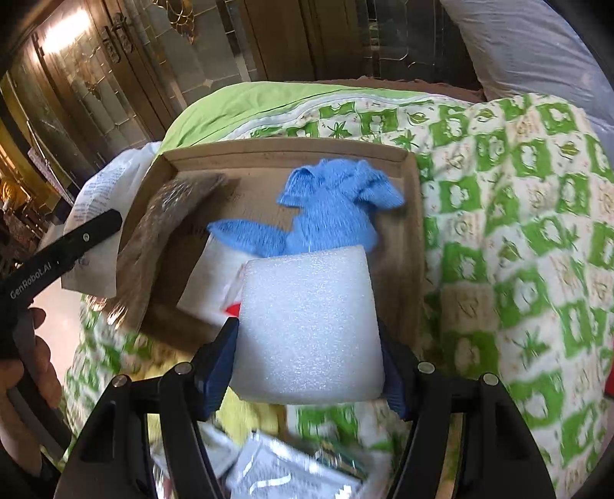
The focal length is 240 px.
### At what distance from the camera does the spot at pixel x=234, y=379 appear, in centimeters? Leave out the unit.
9.4

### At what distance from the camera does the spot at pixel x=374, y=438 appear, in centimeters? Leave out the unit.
13.1

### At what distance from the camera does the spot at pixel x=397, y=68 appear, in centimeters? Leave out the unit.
63.9

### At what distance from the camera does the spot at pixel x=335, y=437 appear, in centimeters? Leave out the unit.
13.6

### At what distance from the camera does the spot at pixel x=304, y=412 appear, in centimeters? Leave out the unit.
14.8

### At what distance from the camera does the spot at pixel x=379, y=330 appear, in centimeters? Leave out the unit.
9.9

